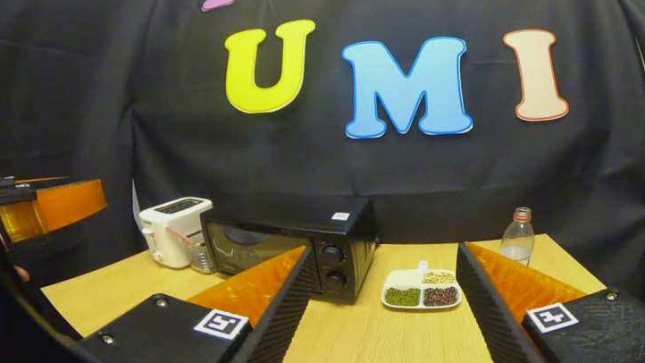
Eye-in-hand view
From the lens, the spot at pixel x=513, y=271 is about 4.0 in away.
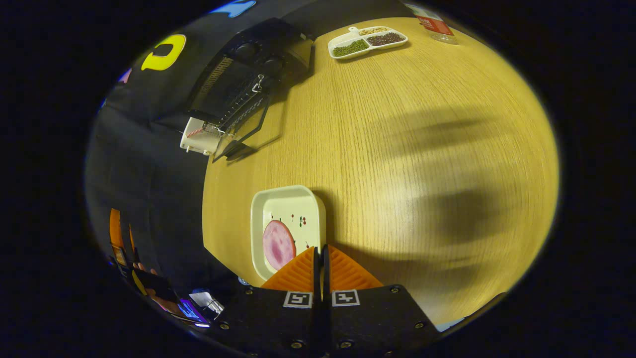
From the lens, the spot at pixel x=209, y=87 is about 10.6 in away.
